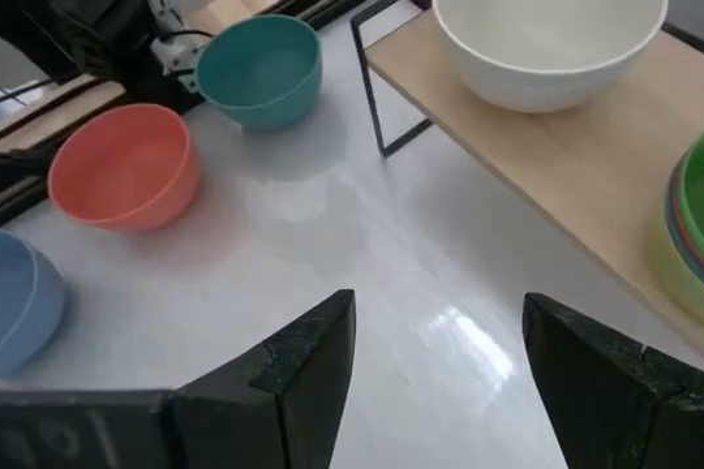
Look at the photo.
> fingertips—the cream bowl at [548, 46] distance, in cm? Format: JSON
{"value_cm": 32.0}
